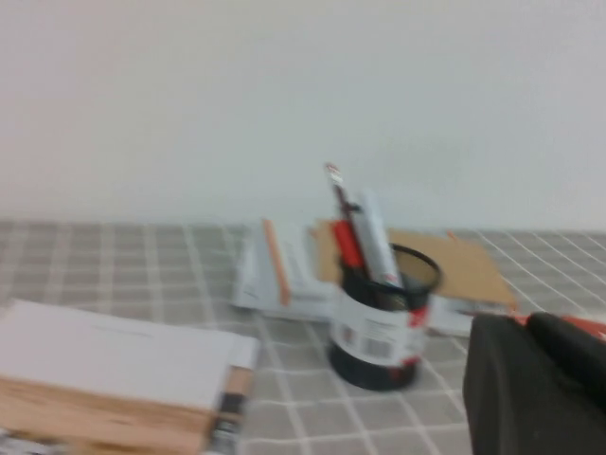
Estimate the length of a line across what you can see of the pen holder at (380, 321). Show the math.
True span: about 7.8 cm
Edge pixels: (336, 305), (425, 327)
Span in the image = sqrt((425 - 336)^2 + (327 - 305)^2) = 92 px
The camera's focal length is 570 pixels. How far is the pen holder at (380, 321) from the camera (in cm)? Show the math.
Depth = focal length * true span / span in the image = 570 * 7.8 / 92 = 48.3 cm
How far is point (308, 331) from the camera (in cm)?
56.2
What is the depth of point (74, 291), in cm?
58.4
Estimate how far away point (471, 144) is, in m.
0.801
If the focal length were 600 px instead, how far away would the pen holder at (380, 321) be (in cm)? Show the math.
Depth = focal length * true span / span in the image = 600 * 7.8 / 92 = 50.9 cm
